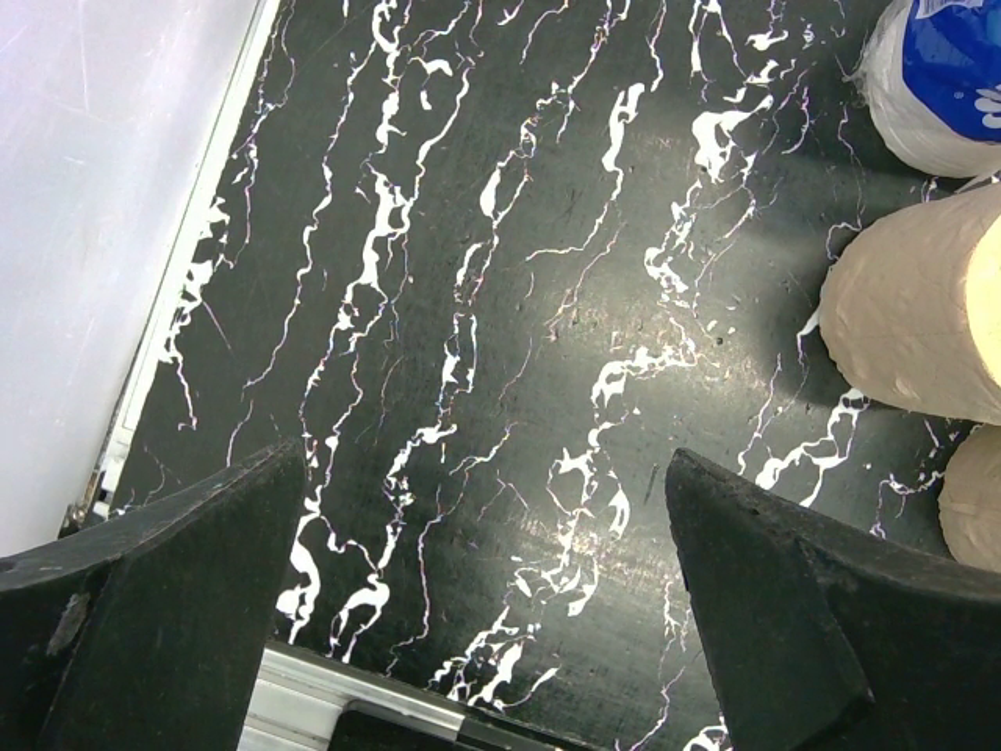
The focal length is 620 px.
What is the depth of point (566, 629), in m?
0.353
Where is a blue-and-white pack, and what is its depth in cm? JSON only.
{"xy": [954, 35], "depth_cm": 26.2}
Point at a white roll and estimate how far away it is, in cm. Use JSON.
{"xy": [909, 125], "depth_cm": 31.3}
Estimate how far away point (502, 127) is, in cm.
34.6
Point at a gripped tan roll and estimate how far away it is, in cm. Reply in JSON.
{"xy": [912, 293], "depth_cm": 27.0}
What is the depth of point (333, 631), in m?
0.354
